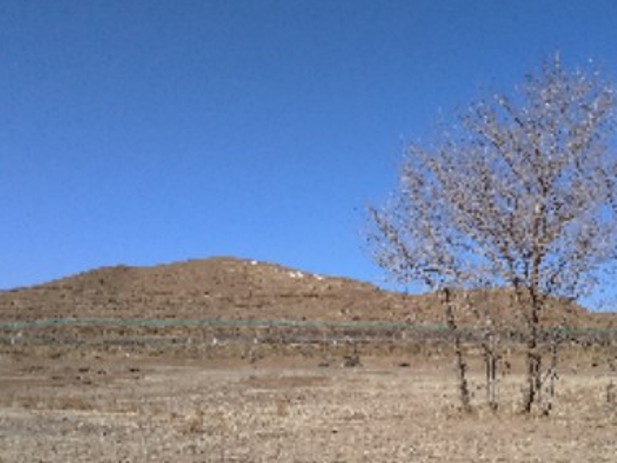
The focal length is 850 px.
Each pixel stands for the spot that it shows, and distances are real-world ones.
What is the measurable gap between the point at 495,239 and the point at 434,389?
16689mm

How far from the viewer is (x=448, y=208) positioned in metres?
21.1

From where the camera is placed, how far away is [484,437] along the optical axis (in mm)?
16250

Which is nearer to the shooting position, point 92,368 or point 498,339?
point 498,339

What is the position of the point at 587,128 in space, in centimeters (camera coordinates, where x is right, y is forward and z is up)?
(671, 1990, 247)

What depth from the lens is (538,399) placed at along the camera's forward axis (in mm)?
21856

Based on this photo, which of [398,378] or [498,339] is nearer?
[498,339]

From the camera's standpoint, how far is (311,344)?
64205mm

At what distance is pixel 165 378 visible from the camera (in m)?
41.9

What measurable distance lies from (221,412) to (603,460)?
1235 cm

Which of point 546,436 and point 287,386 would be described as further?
point 287,386

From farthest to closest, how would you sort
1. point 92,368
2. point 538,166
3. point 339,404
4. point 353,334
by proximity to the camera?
point 353,334, point 92,368, point 339,404, point 538,166

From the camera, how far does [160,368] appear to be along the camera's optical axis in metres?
48.8

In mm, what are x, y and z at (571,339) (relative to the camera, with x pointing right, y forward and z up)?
(6440, 20559, -2657)

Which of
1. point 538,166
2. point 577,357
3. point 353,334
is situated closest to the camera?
point 538,166

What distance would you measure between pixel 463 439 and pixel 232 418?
284 inches

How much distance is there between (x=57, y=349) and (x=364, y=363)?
20.5 meters

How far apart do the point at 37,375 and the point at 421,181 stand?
28.9 metres

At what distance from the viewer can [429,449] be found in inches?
585

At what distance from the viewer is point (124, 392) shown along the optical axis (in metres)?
33.8

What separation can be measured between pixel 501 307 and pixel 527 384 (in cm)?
230

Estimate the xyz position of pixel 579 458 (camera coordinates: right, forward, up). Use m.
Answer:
(4.37, 13.62, -3.67)

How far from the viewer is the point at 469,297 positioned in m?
21.5
